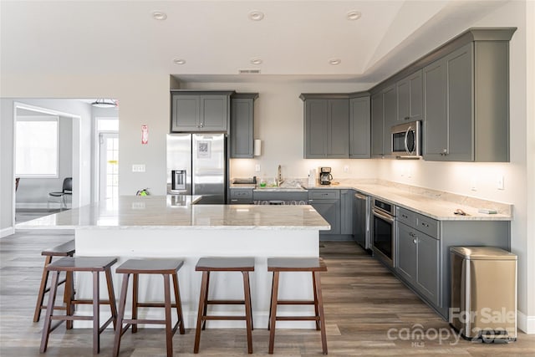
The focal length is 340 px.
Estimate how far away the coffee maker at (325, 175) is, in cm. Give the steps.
Opposite edges: (325, 166), (325, 185)
Actual span ≈ 30.8 cm
Span in the image = 185 - 166 = 19 px
Depth = focal length × actual span / span in the image = 340 × 30.8 / 19 = 551.2 cm
